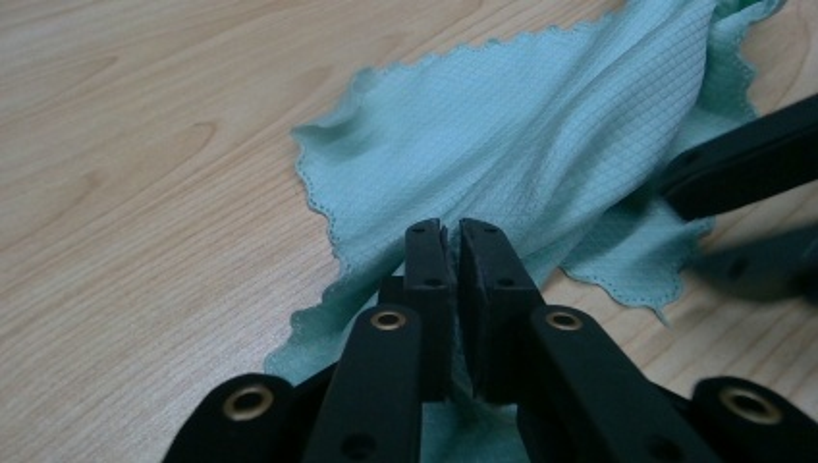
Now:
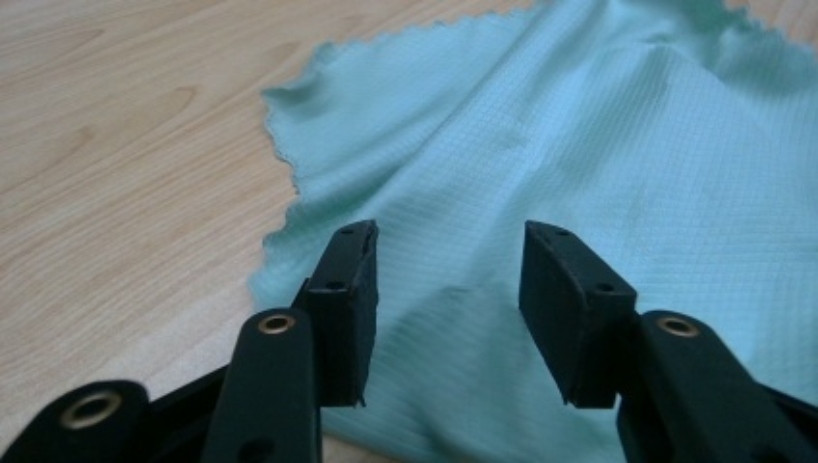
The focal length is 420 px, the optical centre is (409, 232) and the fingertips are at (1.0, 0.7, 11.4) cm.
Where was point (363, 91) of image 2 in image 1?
[408, 124]
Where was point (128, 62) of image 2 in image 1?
[142, 94]
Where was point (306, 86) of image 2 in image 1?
[343, 122]
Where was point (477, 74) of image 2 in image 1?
[541, 100]
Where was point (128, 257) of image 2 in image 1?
[136, 337]
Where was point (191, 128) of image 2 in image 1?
[211, 172]
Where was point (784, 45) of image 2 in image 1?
out of view
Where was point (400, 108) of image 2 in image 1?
[453, 145]
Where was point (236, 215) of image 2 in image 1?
[262, 283]
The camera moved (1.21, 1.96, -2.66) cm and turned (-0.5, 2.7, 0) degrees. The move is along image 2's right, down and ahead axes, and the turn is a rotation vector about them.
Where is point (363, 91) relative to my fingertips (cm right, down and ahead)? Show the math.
Same point in image 1: (408, 124)
Lens distortion: small
With the camera's turn undone = (408, 124) rotated by (0.5, -2.7, 0) degrees = (388, 120)
Parallax in y = 120 − 91 = 29 px
Pixels from centre = 120 − 232 = -112 px
Depth = (focal length × move down − pixels from centre × move ahead) / parallax = (420 × 1.96 − (-112) × (-2.66)) / 29 = (823.2 − 297.92) / 29 = 525.28 / 29 = 18.1 cm
Right of the camera = (x − centre x) × depth / focal length = (363 − 409) × 18.1 / 420 = -2.0 cm
Down from the camera = (y − centre y) × depth / focal length = (91 − 232) × 18.1 / 420 = -6.1 cm
From the fingertips = (right, down, depth) − fingertips = (-2.0, -6.1, 18.1) − (1.0, 0.7, 11.4) = (-3.0, -6.8, 6.7) cm
If I closed now, would that point be between the fingertips? no
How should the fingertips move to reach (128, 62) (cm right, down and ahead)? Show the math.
Same point in image 1: (142, 94)
Lens distortion: small
With the camera's turn undone = (142, 94) rotated by (0.5, -2.7, 0) degrees = (112, 85)
Parallax in y = 85 − 62 = 23 px
Pixels from centre = 85 − 232 = -147 px
Depth = (focal length × move down − pixels from centre × move ahead) / parallax = (420 × 1.96 − (-147) × (-2.66)) / 23 = (823.2 − 391.02) / 23 = 432.18 / 23 = 18.8 cm
Right of the camera ≈ -12.7 cm
Down from the camera ≈ -7.7 cm
From the fingertips = (right, down, depth) − fingertips = (-12.7, -7.7, 18.8) − (1.0, 0.7, 11.4) = (-13.7, -8.4, 7.4) cm
If I closed now, would that point be between the fingertips? no
